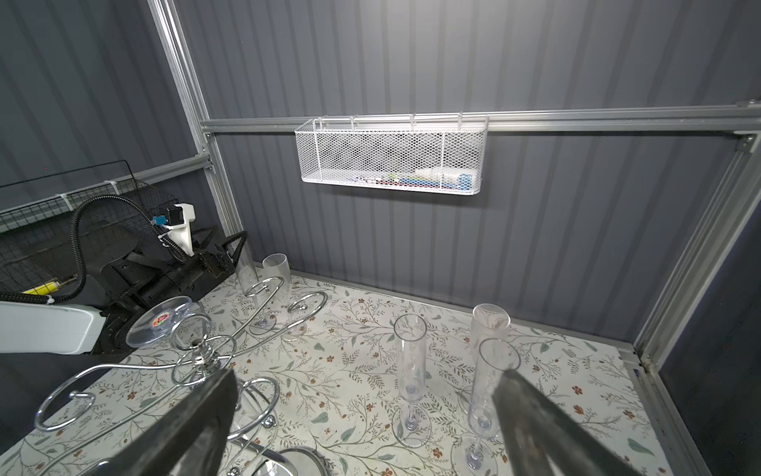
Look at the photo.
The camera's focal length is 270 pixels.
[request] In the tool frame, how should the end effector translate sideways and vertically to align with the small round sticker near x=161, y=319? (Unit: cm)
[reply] 24.3 cm left / 14.4 cm down
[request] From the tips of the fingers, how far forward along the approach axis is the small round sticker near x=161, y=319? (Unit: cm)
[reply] 18.2 cm
